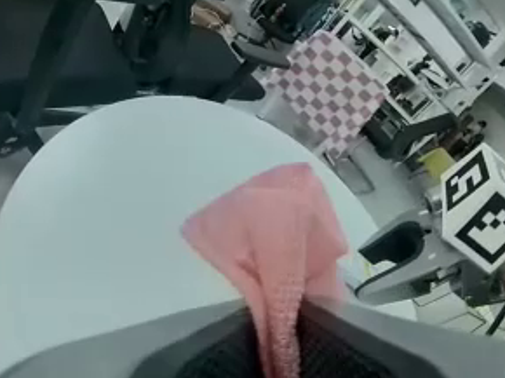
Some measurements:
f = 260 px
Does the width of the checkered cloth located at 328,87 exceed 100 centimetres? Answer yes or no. No
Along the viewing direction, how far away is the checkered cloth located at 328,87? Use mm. Approximately 1748 millimetres.
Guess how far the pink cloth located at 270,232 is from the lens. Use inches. The camera is 3.7 inches from the pink cloth located at 270,232.
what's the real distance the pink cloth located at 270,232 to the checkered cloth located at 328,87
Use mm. Estimated: 1789 millimetres.
